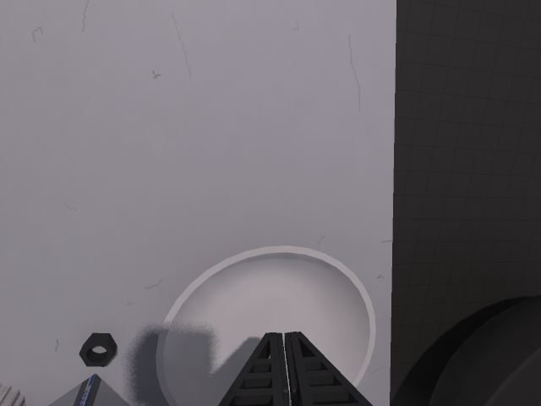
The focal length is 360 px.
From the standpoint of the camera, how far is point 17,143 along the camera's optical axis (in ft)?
0.455

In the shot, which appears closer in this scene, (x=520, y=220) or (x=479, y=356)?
(x=479, y=356)

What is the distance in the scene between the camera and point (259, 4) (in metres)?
0.145

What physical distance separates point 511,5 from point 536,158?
0.080m

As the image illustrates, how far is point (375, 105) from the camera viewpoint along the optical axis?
16.7 cm

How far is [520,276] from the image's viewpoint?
0.215m

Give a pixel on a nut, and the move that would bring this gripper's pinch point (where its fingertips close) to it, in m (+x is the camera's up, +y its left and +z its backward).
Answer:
(95, 357), offset (-0.018, 0.085, -0.026)

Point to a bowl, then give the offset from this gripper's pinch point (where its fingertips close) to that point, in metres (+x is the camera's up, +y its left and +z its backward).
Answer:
(256,308), offset (0.001, 0.012, -0.037)

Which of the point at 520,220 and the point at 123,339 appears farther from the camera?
the point at 520,220

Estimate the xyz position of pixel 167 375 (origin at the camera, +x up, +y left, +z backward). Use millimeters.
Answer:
(-74, 44, -153)

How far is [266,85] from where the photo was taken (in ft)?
0.504

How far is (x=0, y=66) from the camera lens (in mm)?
131

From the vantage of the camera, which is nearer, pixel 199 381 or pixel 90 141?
pixel 90 141

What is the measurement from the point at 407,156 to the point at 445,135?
0.075ft

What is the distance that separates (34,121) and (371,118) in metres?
0.142

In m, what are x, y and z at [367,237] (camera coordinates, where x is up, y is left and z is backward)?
(-0.018, -0.050, -0.183)

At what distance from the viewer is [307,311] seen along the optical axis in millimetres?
182

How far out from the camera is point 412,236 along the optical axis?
0.191 metres

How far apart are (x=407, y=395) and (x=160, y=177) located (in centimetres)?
19.5
